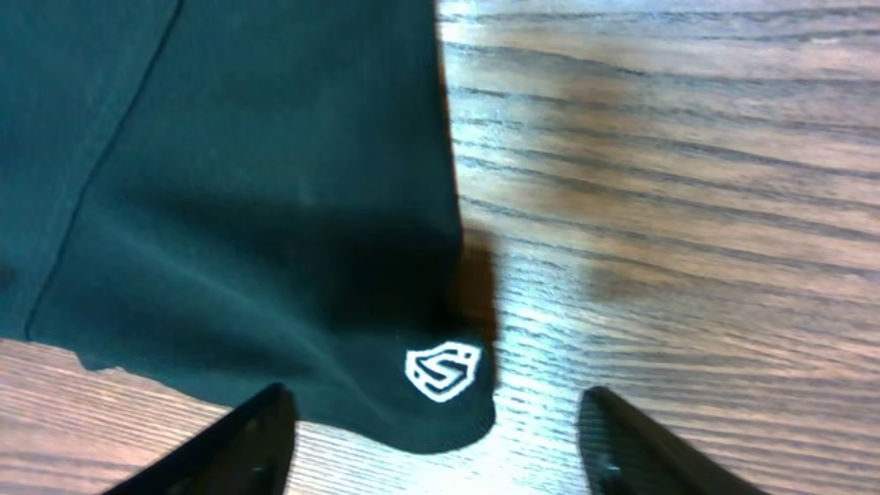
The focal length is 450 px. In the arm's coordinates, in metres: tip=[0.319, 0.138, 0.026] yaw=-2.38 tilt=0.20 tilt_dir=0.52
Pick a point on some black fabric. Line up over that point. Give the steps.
Black fabric: pixel (230, 241)
Spot straight below the gripper: (454, 341)
Offset right in the picture ≈ -0.063 m
Offset up in the picture ≈ 0.023 m
Picture right, in the arm's axes = (cos(yaw), sin(yaw)) = (cos(-2.38), sin(-2.38)) = (-0.724, -0.690)
Picture up, in the arm's axes = (-sin(yaw), cos(yaw)) = (0.690, -0.724)
Move = offset right × picture right + offset up × picture up = -0.063 × (-0.724, -0.690) + 0.023 × (0.690, -0.724) = (0.061, 0.027) m
Target = tip + move = (0.319, 0.138) + (0.061, 0.027) = (0.380, 0.165) m
Length of the move = √(0.061² + 0.027²) = 0.067 m
Lined up already (within 0.02 m)? 0.067 ≥ 0.02, so no
